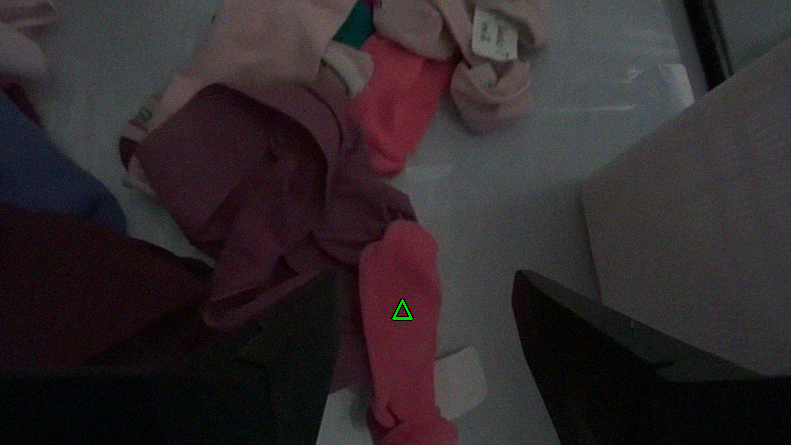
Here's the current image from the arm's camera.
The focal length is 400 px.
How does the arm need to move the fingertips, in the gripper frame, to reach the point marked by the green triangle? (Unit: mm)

7 millimeters left, then 54 millimeters down, then 73 millimeters forward

